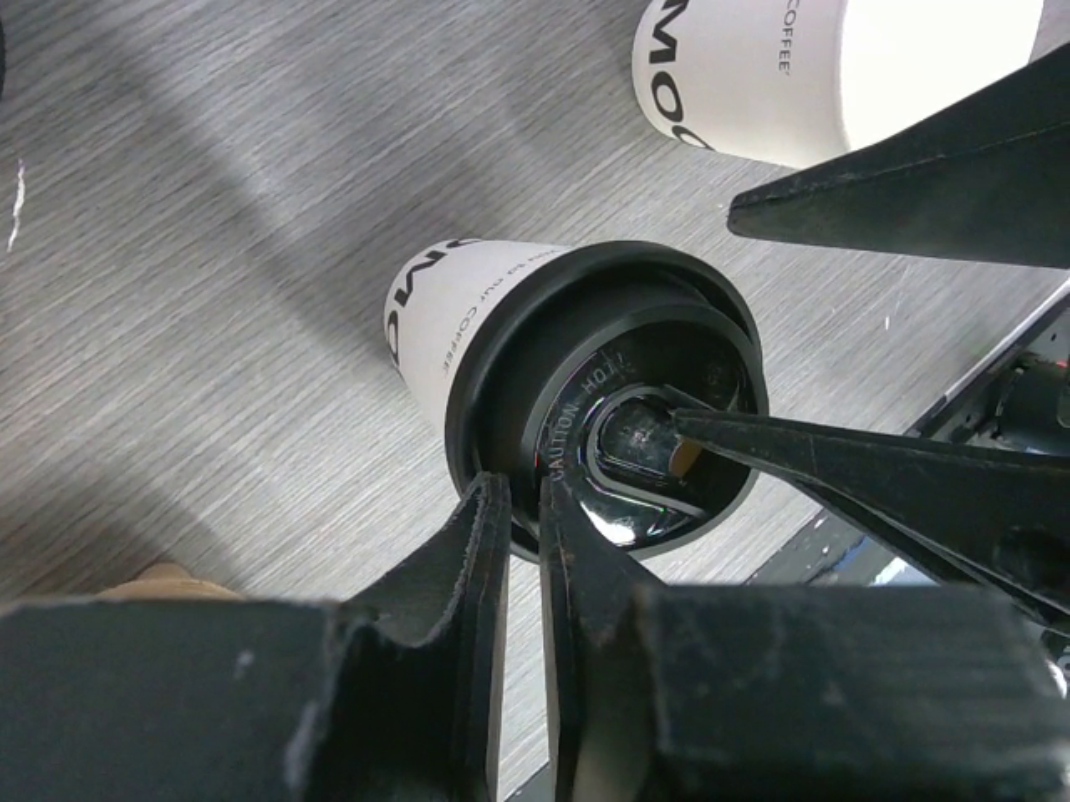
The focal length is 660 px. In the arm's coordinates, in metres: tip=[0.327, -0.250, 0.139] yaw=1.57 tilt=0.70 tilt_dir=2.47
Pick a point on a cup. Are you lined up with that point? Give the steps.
Cup: pixel (781, 82)
Spot straight below the gripper: (373, 353)
Offset right in the image ≈ 0.102 m
Offset up in the image ≈ 0.092 m
Image right, in the arm's axes = (cos(yaw), sin(yaw)) = (cos(1.57), sin(1.57)) = (0.001, 1.000)
Image up, in the arm's axes = (-sin(yaw), cos(yaw)) = (-1.000, 0.001)
Move = offset right × image right + offset up × image up = 0.102 × (0.001, 1.000) + 0.092 × (-1.000, 0.001) = (-0.092, 0.102) m
Goal = tip + move = (0.327, -0.250) + (-0.092, 0.102) = (0.235, -0.148) m
Distance to move = √((-0.092)² + 0.102²) = 0.137 m
Lined up (within 0.02 m)? 0.137 ≥ 0.02, so no
